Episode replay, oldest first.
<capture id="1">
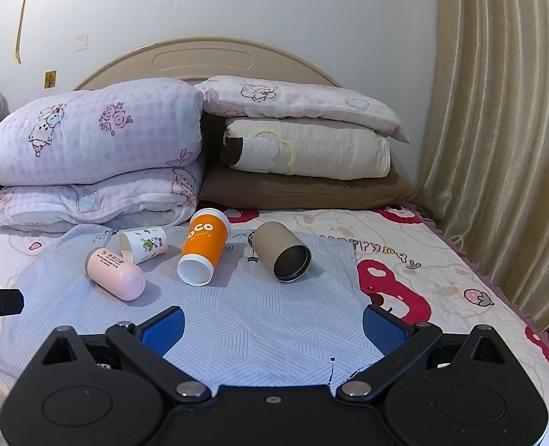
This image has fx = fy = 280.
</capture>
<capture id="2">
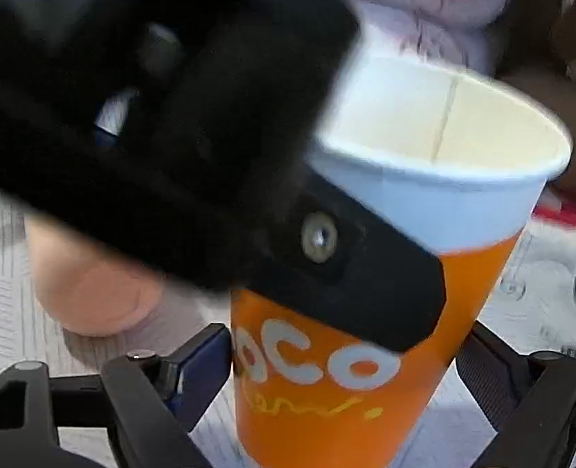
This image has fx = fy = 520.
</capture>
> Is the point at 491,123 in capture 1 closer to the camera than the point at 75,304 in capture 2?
no
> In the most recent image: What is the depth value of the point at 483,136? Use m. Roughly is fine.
0.12 meters
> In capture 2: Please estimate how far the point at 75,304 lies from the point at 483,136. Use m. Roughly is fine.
0.16 meters
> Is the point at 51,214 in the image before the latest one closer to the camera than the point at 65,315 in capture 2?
no
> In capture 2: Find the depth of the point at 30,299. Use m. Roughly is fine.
0.23 meters
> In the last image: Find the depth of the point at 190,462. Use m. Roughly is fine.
0.06 meters
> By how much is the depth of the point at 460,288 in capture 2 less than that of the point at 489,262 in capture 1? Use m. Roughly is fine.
0.68 meters
